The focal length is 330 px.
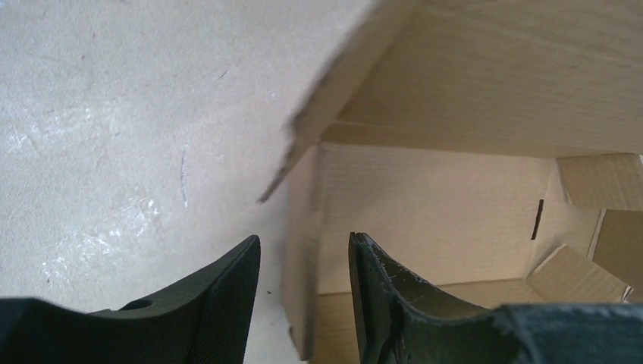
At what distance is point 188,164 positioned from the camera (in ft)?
0.57

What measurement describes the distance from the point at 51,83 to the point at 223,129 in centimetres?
8.2

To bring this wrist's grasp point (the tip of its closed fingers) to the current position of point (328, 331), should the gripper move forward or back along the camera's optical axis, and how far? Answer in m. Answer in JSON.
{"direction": "forward", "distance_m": 0.019}

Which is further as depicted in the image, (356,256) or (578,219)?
(578,219)

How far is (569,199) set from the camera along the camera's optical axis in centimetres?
24.2

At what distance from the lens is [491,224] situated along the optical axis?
22.9cm

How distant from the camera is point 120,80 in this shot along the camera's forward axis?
165mm

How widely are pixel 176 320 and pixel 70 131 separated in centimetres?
14.8

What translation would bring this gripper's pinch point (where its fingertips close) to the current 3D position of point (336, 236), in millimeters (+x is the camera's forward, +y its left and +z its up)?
(47, -14, -7)

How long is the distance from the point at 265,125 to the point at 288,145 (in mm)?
17

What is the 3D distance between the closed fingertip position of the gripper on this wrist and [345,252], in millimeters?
54

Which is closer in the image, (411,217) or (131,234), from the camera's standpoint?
(131,234)

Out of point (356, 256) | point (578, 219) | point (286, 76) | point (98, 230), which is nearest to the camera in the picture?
point (356, 256)

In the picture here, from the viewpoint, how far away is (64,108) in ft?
0.52

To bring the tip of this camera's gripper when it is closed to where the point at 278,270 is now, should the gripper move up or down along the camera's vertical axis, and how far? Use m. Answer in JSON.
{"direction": "down", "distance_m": 0.025}

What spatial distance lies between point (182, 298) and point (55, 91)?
0.477ft

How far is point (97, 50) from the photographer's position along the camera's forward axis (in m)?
0.16

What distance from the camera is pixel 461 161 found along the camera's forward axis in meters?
0.22

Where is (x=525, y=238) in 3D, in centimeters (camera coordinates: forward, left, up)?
(23.7, -14.6, -3.9)

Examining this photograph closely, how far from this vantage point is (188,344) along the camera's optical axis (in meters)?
0.07

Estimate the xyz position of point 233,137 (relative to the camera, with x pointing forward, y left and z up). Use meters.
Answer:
(0.181, 0.051, 0.026)

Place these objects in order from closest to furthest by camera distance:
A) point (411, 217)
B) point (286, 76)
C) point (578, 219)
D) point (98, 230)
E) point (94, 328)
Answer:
point (94, 328) → point (98, 230) → point (286, 76) → point (411, 217) → point (578, 219)

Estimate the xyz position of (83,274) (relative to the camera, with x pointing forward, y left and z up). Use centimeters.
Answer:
(16.0, 12.1, -4.5)

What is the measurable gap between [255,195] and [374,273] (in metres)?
0.10

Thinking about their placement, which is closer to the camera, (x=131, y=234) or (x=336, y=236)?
(x=131, y=234)

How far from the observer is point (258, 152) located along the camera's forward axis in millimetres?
184

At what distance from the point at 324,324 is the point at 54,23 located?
20.1cm
